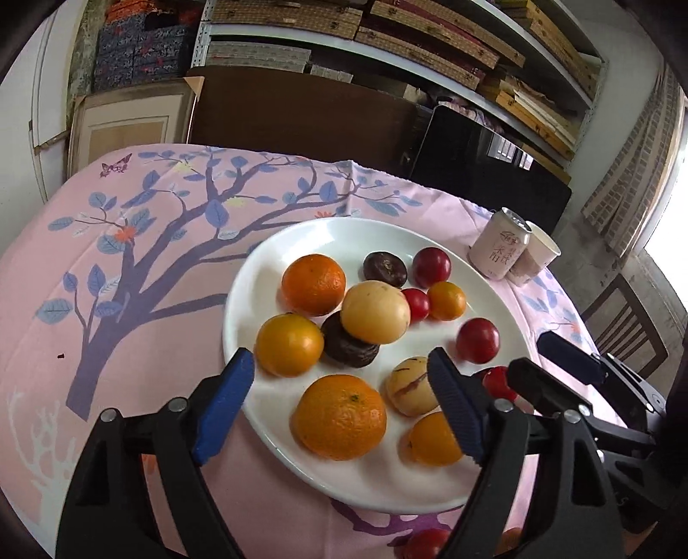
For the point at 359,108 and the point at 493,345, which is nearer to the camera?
the point at 493,345

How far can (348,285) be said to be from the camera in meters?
0.229

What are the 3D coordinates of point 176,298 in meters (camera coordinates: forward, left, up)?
(0.173, 0.123, -0.011)

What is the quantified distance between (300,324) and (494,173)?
1130 mm

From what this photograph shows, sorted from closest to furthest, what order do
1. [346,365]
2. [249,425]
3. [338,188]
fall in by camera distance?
[249,425], [346,365], [338,188]

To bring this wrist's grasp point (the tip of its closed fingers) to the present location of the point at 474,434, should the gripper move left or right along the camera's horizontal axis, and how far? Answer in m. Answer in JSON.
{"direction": "right", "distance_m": 0.042}

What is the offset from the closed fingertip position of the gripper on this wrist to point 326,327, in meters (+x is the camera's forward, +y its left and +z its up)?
(0.033, 0.008, 0.007)

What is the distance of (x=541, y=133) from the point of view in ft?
2.688

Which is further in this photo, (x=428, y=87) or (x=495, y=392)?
(x=428, y=87)

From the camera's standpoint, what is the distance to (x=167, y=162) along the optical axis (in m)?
0.297

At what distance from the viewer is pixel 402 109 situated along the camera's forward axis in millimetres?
816

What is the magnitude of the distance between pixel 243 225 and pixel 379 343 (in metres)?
0.189

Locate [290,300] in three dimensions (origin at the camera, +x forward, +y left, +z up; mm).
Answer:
(175, 33, -11)

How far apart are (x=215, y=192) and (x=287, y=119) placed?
0.711 metres

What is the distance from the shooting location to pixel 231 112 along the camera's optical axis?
2.459 feet

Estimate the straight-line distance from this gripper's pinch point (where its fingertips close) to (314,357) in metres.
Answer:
0.020

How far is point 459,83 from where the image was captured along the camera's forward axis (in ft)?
2.481

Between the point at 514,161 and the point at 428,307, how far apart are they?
1088mm

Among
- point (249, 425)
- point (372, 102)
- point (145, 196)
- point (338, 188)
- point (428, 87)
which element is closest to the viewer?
point (249, 425)

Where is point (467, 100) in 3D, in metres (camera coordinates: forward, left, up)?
(0.854, -0.558, 0.799)

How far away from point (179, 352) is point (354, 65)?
1134mm

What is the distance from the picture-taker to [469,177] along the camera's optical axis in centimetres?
92.5

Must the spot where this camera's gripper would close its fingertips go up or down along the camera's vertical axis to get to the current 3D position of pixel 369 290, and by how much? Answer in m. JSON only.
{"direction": "up", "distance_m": 0.031}

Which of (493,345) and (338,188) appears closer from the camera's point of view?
(493,345)

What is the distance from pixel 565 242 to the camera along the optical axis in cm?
110.2

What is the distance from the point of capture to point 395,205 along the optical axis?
37.6 cm

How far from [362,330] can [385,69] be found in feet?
3.667
